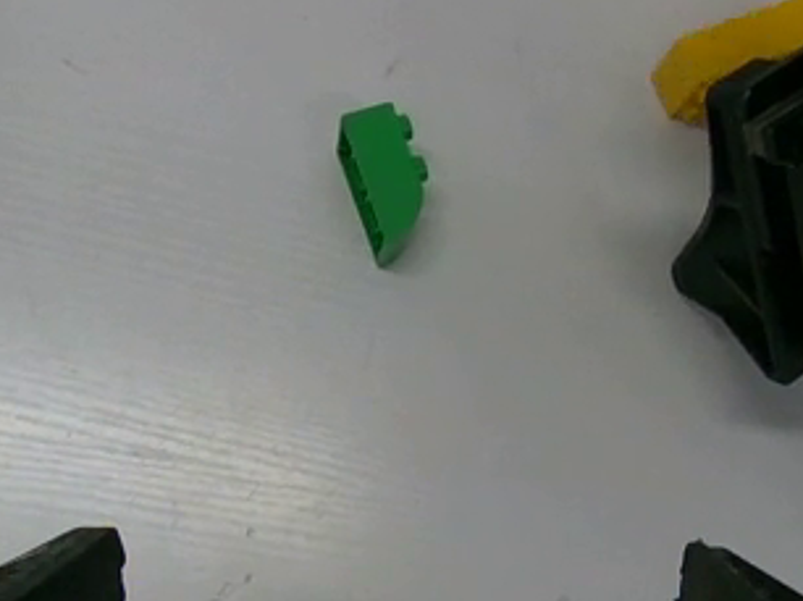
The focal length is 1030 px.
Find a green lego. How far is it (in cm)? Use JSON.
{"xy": [387, 174], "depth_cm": 35.2}
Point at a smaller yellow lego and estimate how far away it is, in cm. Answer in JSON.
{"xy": [678, 69], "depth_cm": 39.2}
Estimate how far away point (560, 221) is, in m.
0.39
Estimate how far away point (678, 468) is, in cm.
38.6
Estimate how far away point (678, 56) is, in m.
0.39
